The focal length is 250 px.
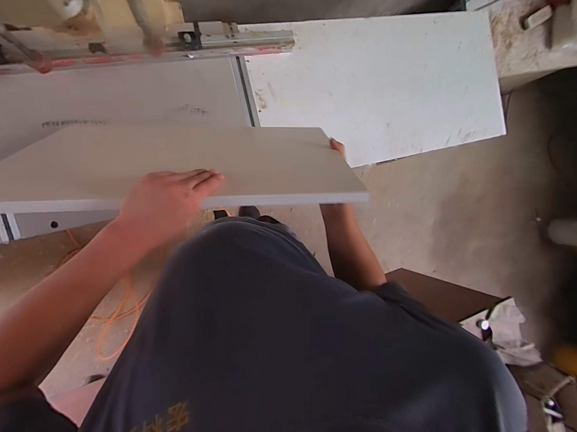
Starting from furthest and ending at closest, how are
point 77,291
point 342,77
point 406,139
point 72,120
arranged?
point 406,139, point 342,77, point 72,120, point 77,291

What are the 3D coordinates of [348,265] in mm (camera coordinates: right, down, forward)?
(130, 108, 551)

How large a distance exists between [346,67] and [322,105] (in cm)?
16.6

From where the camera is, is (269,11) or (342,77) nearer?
(342,77)

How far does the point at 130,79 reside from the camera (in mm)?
683

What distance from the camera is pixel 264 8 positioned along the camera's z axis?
1177 mm

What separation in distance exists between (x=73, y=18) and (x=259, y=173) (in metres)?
0.468

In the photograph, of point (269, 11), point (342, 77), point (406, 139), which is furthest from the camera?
point (269, 11)

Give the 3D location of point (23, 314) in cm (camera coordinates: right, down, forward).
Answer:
(-30.5, 11.3, 29.2)

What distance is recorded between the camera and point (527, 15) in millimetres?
1832

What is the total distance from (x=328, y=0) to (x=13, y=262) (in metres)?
2.169

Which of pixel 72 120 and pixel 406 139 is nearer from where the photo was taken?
pixel 72 120

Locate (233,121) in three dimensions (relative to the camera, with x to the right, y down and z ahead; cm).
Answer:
(-16.8, -29.1, 77.6)

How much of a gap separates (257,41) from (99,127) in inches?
19.45

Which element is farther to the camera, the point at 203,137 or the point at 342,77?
the point at 342,77

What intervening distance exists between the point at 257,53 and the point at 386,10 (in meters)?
1.258

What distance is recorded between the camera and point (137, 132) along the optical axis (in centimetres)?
69.0

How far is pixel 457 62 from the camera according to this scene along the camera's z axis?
43.76 inches

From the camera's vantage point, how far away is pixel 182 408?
8.08 inches

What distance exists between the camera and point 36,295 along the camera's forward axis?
0.980ft

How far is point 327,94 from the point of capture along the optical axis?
880 mm

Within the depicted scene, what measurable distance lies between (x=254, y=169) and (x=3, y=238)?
65.1 centimetres

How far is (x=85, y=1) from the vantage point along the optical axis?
17.45 inches
